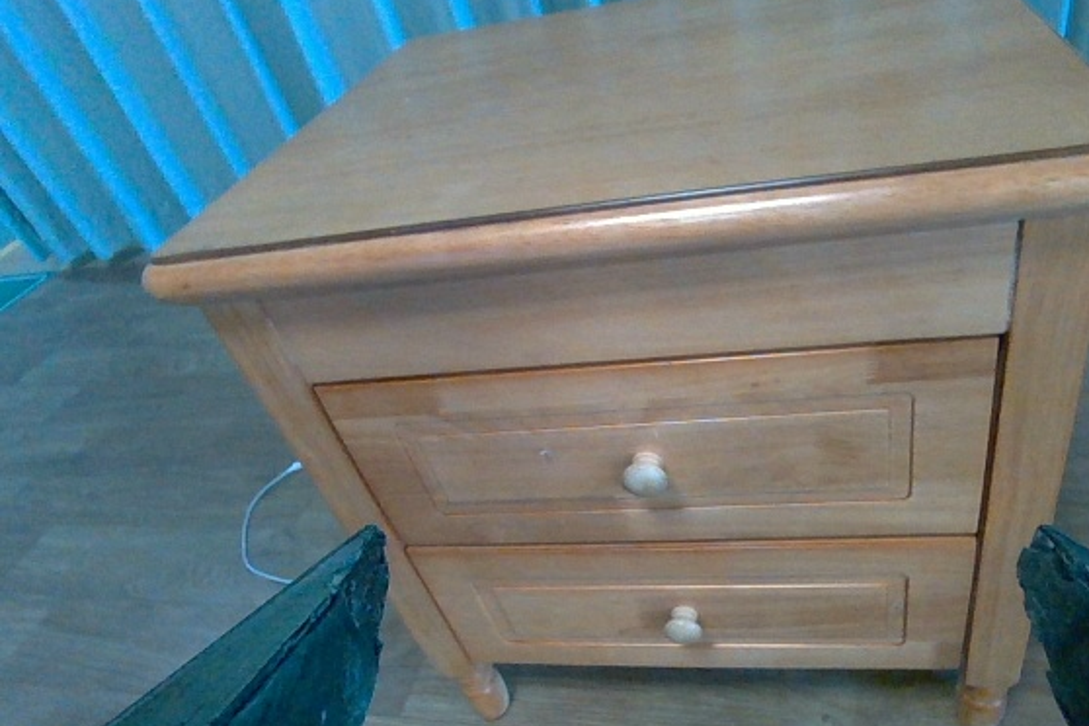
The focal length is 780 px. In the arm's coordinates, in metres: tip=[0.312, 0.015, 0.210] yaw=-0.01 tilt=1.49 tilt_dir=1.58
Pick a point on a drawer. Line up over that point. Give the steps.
Drawer: at (645, 449)
Spot straight below the gripper: below the image
Offset right in the image ~ -0.046 m
Offset up in the image ~ 0.272 m
Image right, in the arm's axes = (cos(yaw), sin(yaw)) = (cos(-0.01), sin(-0.01)) = (1.000, -0.010)
Image up, in the arm's axes = (-sin(yaw), cos(yaw)) = (0.010, 1.000)
Move = offset right * image right + offset up * image up = -0.046 * (1.000, -0.010) + 0.272 * (0.010, 1.000) = (-0.043, 0.272) m
Goal = tip + move = (0.312, 0.015) + (-0.043, 0.272) = (0.269, 0.287) m
Length of the move = sqrt((-0.043)**2 + 0.272**2) = 0.275 m
Lined up to begin with (within 0.02 m)? 0.275 >= 0.02, so no
